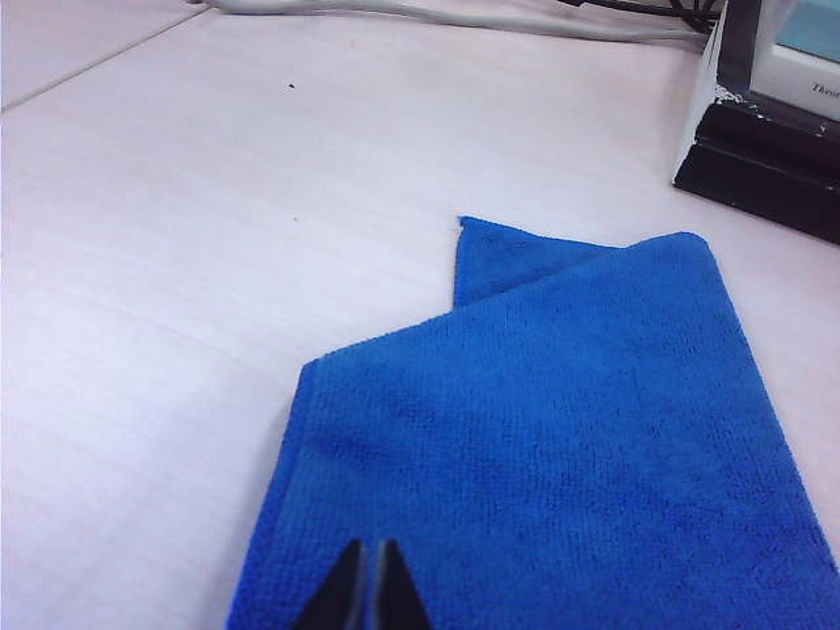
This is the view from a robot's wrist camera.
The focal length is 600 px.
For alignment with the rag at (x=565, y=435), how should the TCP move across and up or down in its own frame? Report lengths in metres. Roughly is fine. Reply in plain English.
Shift 0.05 metres right and 0.05 metres down.

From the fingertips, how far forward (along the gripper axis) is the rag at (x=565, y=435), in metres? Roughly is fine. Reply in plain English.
The rag at (x=565, y=435) is 0.08 metres ahead.

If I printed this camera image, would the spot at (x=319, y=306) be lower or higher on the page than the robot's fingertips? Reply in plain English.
In the camera image, the spot at (x=319, y=306) appears higher than the robot's fingertips.

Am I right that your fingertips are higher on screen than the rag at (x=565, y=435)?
No.

